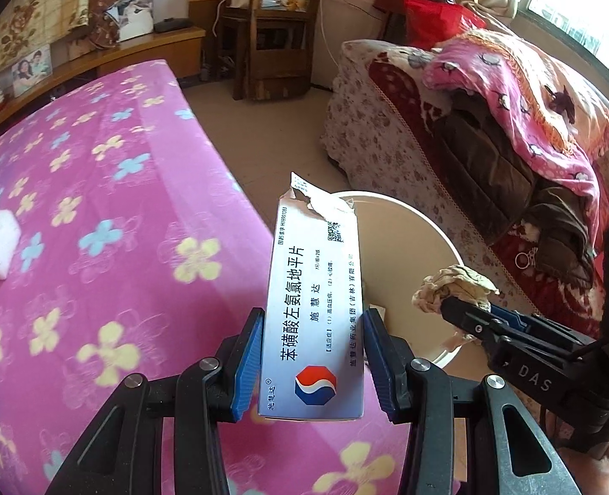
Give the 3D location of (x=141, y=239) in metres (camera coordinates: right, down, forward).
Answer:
(-0.128, -0.007, 0.176)

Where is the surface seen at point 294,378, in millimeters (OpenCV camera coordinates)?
(-5, 53, 98)

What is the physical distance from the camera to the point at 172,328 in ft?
0.475

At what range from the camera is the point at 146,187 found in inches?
8.10

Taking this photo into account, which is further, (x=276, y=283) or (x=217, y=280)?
(x=217, y=280)

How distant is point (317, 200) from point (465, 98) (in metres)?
0.479

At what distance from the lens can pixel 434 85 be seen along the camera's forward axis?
0.424m

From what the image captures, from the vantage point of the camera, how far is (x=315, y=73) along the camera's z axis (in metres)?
1.272

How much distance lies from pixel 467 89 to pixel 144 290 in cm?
59.0

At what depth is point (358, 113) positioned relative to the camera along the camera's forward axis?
2.308ft

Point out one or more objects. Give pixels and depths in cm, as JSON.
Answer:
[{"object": "wad", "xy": [453, 286], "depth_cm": 16.2}, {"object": "torn white medicine box", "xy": [315, 299], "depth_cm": 11.6}, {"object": "pink flowered cloth", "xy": [105, 273], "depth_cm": 15.4}, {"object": "bin", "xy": [419, 248], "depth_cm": 38.4}]

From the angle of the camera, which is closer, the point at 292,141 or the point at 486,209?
the point at 486,209

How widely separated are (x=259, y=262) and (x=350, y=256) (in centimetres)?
7.6

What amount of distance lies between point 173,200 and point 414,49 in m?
0.707

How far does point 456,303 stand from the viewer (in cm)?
15.6

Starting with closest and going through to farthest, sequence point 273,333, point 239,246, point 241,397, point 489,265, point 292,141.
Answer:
point 241,397 → point 273,333 → point 239,246 → point 489,265 → point 292,141

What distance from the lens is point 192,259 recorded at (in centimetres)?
17.5

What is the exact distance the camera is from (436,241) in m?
0.356
